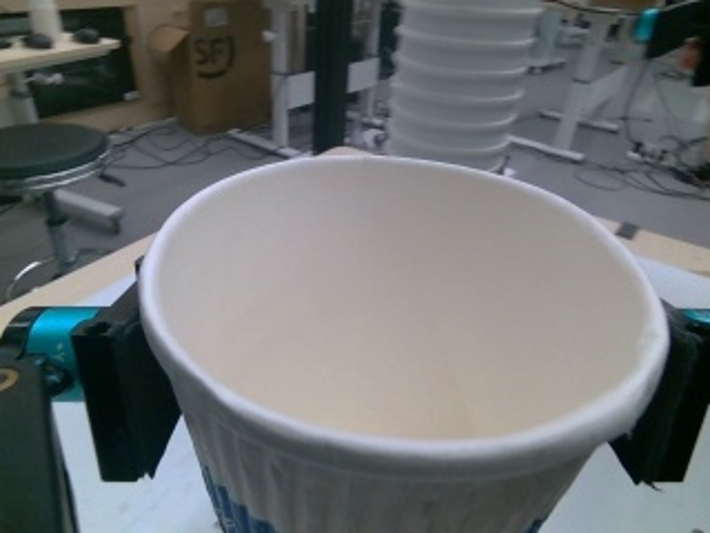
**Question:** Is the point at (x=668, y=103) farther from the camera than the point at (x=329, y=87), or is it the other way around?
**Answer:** the point at (x=668, y=103)

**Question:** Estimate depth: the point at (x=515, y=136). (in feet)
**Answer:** 9.4 ft

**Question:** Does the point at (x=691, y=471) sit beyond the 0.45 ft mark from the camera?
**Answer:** yes

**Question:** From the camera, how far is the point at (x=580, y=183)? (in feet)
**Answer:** 7.8 ft

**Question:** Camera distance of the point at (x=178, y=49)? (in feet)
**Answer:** 7.8 ft

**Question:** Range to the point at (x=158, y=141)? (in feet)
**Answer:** 8.0 ft

